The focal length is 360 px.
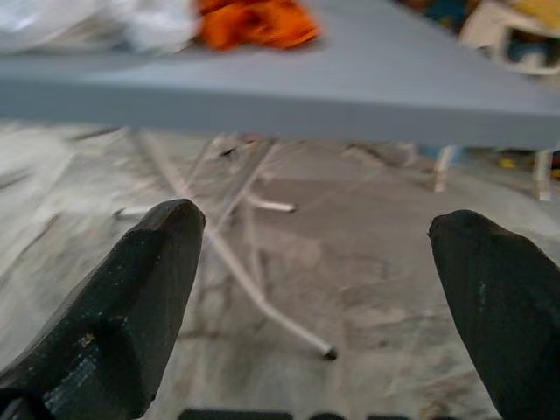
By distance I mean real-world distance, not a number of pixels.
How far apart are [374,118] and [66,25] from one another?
0.26 m

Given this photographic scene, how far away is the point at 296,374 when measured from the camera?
2.793 ft

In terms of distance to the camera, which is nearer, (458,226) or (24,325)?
(458,226)

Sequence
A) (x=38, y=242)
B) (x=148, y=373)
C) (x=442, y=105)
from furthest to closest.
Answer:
1. (x=38, y=242)
2. (x=442, y=105)
3. (x=148, y=373)

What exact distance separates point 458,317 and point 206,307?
935 mm

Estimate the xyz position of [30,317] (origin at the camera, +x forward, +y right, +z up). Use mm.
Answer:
(895, -621, -271)

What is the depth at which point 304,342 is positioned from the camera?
2.982ft

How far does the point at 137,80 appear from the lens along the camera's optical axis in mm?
273

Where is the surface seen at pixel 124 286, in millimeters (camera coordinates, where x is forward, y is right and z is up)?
(60, -26, -13)

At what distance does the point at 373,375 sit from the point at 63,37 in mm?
892

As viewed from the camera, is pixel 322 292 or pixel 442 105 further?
pixel 322 292

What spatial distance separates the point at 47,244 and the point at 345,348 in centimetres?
91.2

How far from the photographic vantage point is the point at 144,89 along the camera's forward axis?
0.899 feet

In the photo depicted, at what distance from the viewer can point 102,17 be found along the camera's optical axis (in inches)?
11.36

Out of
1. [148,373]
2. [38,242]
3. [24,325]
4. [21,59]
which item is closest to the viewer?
[148,373]

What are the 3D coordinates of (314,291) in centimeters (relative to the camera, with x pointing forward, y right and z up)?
(103.3, 10.1, -24.0)

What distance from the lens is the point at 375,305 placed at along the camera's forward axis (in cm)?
102.1

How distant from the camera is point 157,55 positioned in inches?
12.24

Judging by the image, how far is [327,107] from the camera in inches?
12.04

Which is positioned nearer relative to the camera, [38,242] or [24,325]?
[24,325]

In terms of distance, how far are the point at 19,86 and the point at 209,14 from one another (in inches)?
7.08

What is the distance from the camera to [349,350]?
35.79 inches
